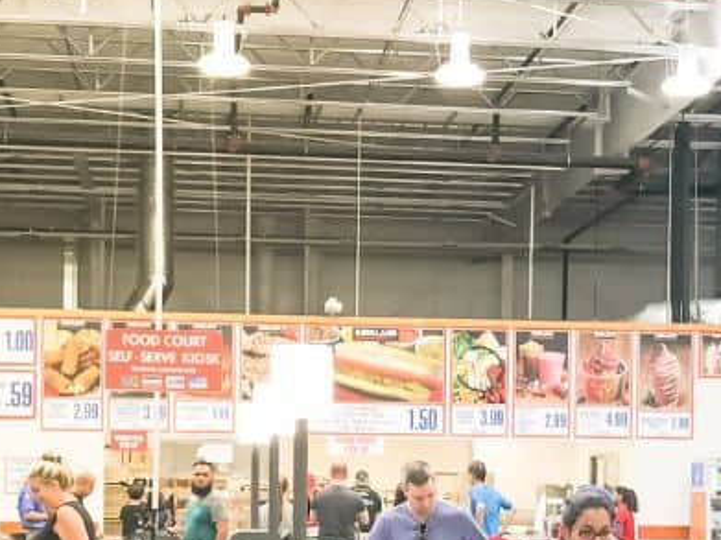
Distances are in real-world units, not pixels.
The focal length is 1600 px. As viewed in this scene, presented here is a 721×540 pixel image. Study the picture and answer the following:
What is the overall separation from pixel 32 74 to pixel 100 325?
3.99 m

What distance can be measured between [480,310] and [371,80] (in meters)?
9.09

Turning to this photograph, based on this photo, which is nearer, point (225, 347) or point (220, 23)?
point (220, 23)

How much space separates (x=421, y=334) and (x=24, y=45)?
19.2 ft

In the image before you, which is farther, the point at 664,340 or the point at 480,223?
the point at 480,223

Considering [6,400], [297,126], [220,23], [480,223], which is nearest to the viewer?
[220,23]

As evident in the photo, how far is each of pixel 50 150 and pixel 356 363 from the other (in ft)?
19.3

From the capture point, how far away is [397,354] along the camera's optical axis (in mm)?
18855

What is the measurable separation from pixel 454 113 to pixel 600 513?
56.1ft

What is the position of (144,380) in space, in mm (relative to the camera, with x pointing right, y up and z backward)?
(-2091, -1072, -15462)

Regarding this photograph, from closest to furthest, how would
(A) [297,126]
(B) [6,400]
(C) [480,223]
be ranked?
1. (B) [6,400]
2. (A) [297,126]
3. (C) [480,223]

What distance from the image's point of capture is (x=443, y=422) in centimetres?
1880

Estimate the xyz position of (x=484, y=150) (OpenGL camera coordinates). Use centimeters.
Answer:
(172, 167, -2241)

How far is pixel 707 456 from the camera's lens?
19.1 m

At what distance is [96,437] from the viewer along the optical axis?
18415 mm

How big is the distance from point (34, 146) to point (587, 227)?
31.4 ft

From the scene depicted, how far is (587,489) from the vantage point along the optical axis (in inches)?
205

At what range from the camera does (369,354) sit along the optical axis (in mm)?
18817

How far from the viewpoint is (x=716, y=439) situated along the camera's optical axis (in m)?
19.2

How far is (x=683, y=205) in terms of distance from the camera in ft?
66.4

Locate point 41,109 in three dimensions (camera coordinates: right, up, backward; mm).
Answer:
(-4361, 2193, -21789)

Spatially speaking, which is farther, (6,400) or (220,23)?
(6,400)

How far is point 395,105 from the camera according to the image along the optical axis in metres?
19.3
